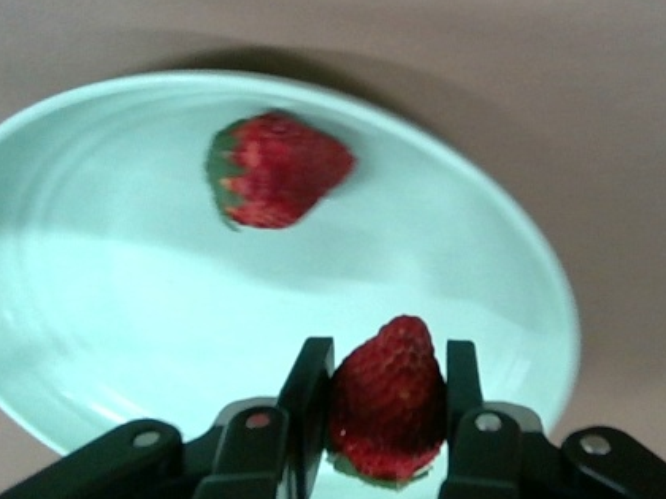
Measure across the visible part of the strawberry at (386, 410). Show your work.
Real size: about 3.5 cm
Edges: (386, 323), (386, 487)
Apparent size = 487 - 323 = 164 px
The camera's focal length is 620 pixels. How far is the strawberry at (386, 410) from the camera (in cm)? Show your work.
Depth = focal length * real size / apparent size = 620 * 3.5 / 164 = 13.2 cm
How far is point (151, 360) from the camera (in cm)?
22.8
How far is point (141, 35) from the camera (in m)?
0.17
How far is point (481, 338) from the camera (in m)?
0.21
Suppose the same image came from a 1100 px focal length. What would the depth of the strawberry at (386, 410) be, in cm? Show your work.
Depth = focal length * real size / apparent size = 1100 * 3.5 / 164 = 23.5 cm
